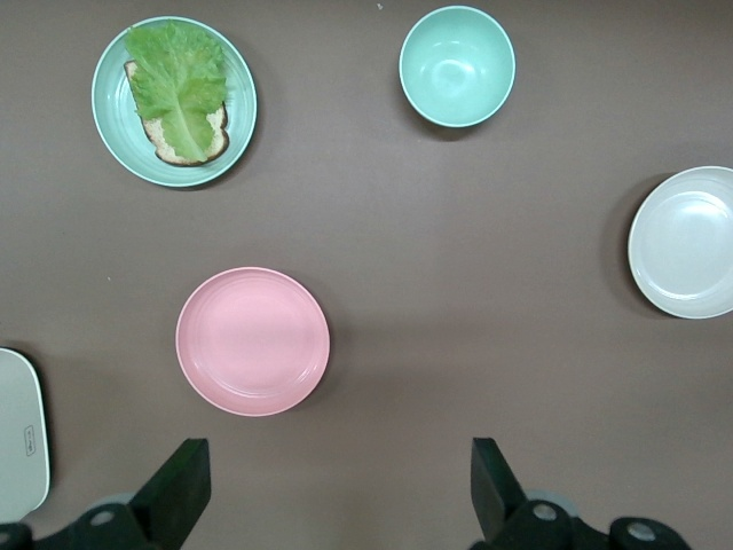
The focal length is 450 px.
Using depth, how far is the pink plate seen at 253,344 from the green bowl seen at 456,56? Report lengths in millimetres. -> 448
